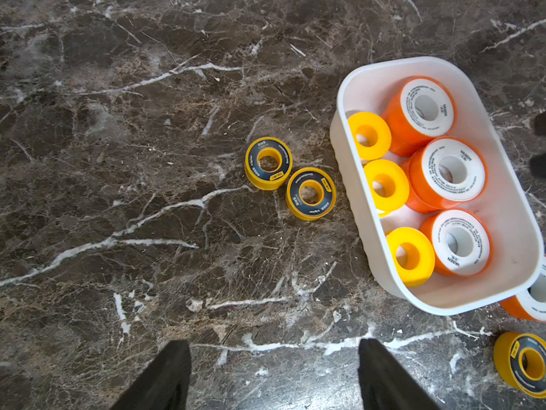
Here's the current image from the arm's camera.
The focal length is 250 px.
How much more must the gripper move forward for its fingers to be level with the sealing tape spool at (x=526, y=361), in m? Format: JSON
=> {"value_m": 0.109}
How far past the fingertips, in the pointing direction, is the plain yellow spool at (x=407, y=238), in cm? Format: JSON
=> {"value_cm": 16.8}
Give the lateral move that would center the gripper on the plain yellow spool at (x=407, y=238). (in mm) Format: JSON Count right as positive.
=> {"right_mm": 146}
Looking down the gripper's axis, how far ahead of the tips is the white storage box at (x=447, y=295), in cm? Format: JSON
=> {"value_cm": 12.7}
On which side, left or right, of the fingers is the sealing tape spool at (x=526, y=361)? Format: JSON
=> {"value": "right"}
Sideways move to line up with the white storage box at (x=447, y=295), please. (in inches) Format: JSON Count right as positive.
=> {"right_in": 6.9}
